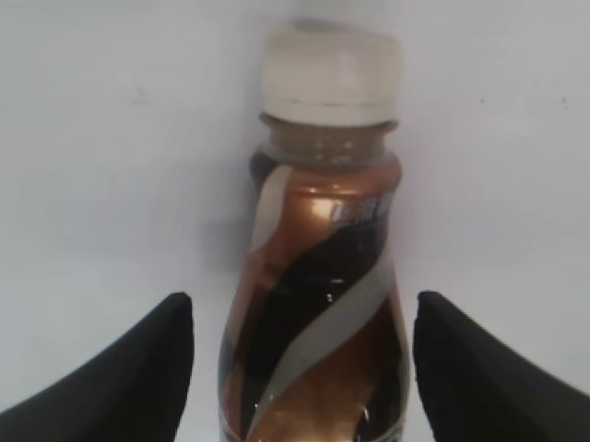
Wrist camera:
Guess how far pixel (228, 350) is from the lens.
A. 8.1cm
B. 18.8cm
C. 28.7cm
D. 12.3cm
D.
Pixel (104, 303) or pixel (200, 53), which one's closer?
A. pixel (104, 303)
B. pixel (200, 53)
B.
Which one is closer to the lens, pixel (407, 247) or pixel (271, 182), in this image?
A. pixel (271, 182)
B. pixel (407, 247)
A.
distance from camera to pixel (384, 403)?
A. 11.5cm
B. 49.2cm
C. 23.8cm
D. 5.6cm
A.
I'd like the distance from the camera to pixel (569, 206).
A. 45.7cm
B. 21.1cm
C. 14.4cm
D. 31.1cm
C.
